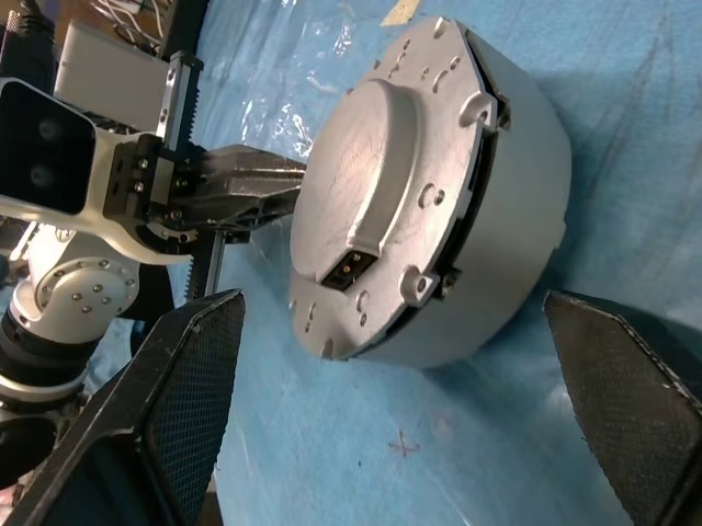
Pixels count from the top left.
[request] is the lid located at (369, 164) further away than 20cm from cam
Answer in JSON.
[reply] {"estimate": false}
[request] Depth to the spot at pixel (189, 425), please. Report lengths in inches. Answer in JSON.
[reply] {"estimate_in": 2.7}
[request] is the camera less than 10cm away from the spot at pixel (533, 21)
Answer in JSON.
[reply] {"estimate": false}
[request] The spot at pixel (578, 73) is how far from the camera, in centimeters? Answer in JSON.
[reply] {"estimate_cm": 11.2}
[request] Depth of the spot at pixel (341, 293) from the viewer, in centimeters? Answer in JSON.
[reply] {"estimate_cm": 10.8}
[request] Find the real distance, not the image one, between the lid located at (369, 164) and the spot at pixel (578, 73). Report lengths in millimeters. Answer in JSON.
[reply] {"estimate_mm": 65}
